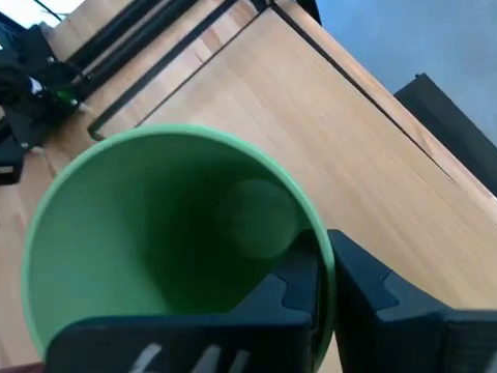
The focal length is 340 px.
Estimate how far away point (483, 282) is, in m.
0.225
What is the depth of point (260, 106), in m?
0.301
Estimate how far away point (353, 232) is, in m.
0.255
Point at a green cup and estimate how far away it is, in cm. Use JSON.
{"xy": [174, 212], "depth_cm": 14.7}
